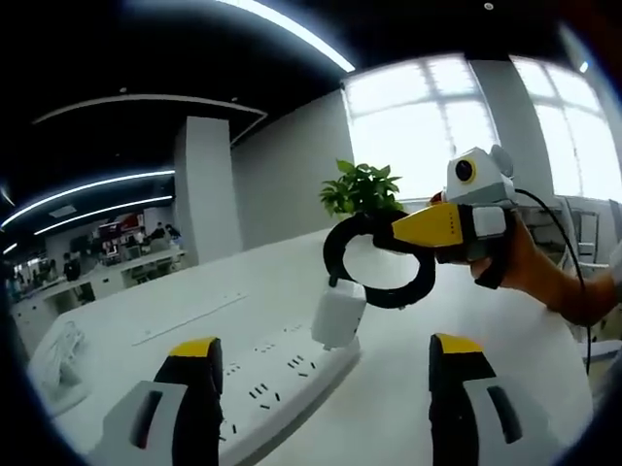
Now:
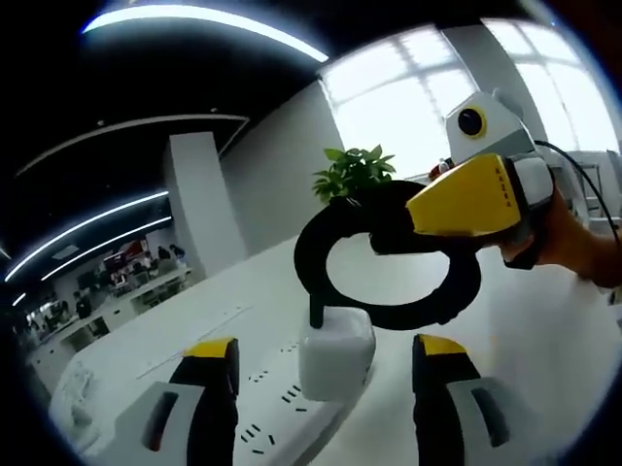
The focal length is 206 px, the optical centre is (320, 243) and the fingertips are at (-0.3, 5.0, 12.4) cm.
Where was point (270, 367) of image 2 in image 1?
[276, 342]
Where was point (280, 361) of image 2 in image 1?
[284, 338]
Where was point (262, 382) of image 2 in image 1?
[269, 352]
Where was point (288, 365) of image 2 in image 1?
[292, 340]
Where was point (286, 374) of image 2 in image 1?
[291, 347]
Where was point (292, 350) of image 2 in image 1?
[295, 330]
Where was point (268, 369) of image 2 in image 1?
[274, 343]
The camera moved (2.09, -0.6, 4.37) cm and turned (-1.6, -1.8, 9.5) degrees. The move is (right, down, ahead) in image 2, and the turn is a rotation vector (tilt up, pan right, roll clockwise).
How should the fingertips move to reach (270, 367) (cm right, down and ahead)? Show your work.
Same point in image 1: (276, 342)
Lens distortion: too large to triangulate
Depth by eye ≈ 15.2 cm
Right of the camera ≈ -4.3 cm
Down from the camera ≈ 10.8 cm
From the fingertips = (right, down, depth) - fingertips = (-4.3, 10.8, 15.2) - (-0.3, 5.0, 12.4) = (-4.0, 5.8, 2.8) cm
Between the fingers? no
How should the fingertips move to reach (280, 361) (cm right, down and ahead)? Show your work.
Same point in image 1: (284, 338)
Lens distortion: too large to triangulate
Depth by eye ≈ 15.7 cm
Right of the camera ≈ -3.5 cm
Down from the camera ≈ 10.4 cm
From the fingertips = (right, down, depth) - fingertips = (-3.5, 10.4, 15.7) - (-0.3, 5.0, 12.4) = (-3.2, 5.4, 3.3) cm
Between the fingers? no
